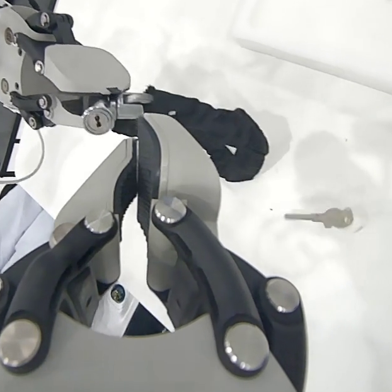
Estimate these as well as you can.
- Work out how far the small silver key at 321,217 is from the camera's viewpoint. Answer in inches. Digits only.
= 14.2
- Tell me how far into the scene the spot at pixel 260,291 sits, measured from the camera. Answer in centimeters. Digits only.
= 8.1
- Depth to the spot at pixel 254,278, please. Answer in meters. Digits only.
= 0.085
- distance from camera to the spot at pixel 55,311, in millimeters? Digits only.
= 65
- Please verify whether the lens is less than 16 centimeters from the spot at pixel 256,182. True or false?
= False.
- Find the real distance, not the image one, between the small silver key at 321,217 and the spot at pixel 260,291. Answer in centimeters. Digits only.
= 30.6
